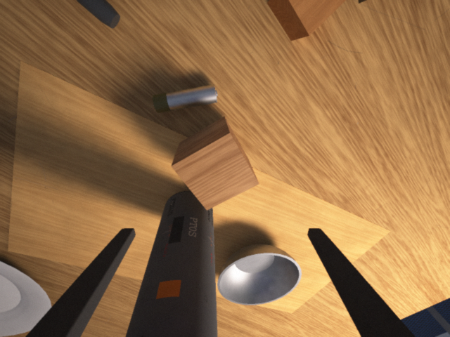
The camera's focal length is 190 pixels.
What's the remaining forward stroke to the plug seen at x=102, y=11?
A. 8.5 centimeters
B. 4.6 centimeters
C. 15.9 centimeters
A
What's the remaining forward stroke to the can seen at x=179, y=275?
1.2 centimeters
What's the remaining forward stroke to the bowl seen at x=258, y=275?
A. 92.6 centimeters
B. 46.6 centimeters
C. 23.4 centimeters
D. 11.8 centimeters
D
What's the remaining forward stroke to the block seen at x=214, y=164?
A. 13.2 centimeters
B. 19.9 centimeters
C. 5.9 centimeters
D. 8.8 centimeters
C
What's the remaining forward stroke to the battery seen at x=185, y=98?
A. 9.0 centimeters
B. 18.1 centimeters
A
What's the remaining forward stroke to point x=216, y=22?
A. 2.7 centimeters
B. 10.2 centimeters
C. 4.2 centimeters
D. 6.6 centimeters
B
Would the gripper still be short of point x=244, y=8 after advancing 4 centimeters in the direction it points?
A. No
B. Yes
B
lateral offset of the block seen at x=214, y=164 from the gripper fingers?
Left by 0.6 centimeters
